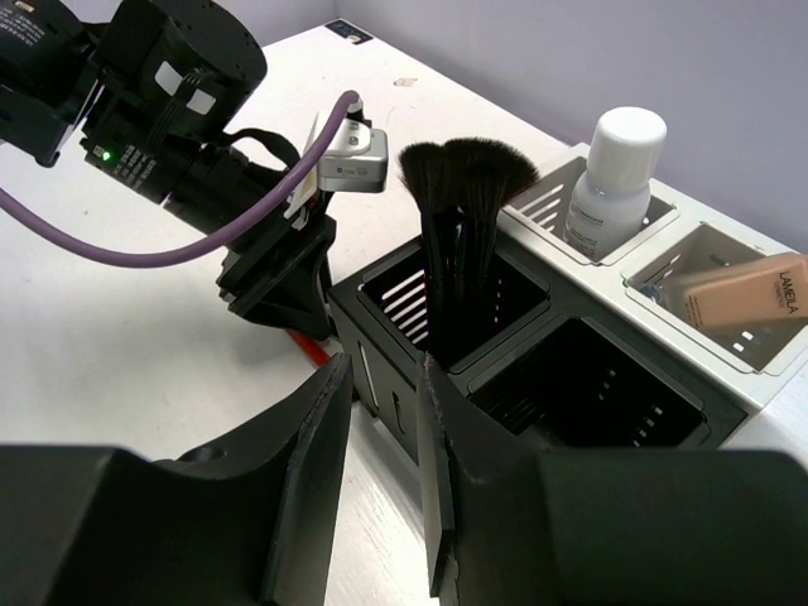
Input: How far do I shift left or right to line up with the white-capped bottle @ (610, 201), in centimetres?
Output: 12.2 cm right
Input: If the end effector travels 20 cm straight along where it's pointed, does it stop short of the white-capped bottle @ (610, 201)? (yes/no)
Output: no
